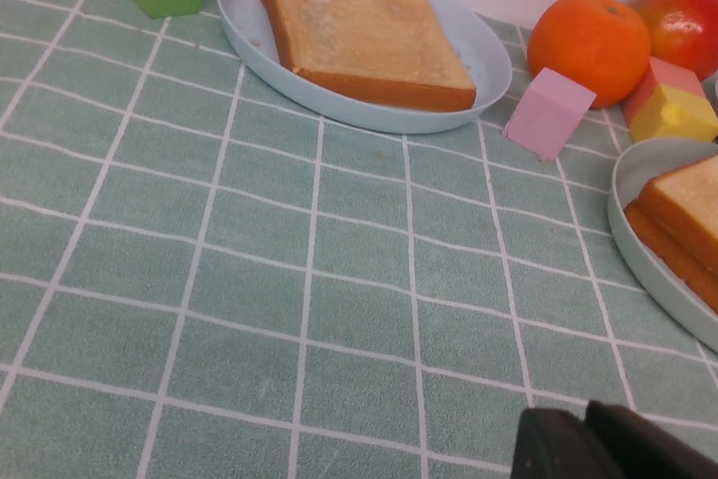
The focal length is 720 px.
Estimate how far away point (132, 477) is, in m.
0.224
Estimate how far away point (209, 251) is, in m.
0.302
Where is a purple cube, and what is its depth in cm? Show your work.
Position in the image: (554, 102)
Edges: (527, 148), (569, 79)
Size in the image = sqrt((569 - 527)**2 + (148 - 79)**2) = 81 px
Actual size ~ 4.6 cm
Depth = focal length * actual size / size in the image = 720 * 4.6 / 81 = 40.9 cm
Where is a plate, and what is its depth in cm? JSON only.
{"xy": [476, 44], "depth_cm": 47.5}
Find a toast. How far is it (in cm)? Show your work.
Position in the image: (360, 39)
Edges: (273, 32), (458, 55)
Size in the image = sqrt((458 - 273)**2 + (55 - 32)**2) = 186 px
Actual size ~ 10.9 cm
Depth = focal length * actual size / size in the image = 720 * 10.9 / 186 = 42.2 cm
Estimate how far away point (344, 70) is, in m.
0.391
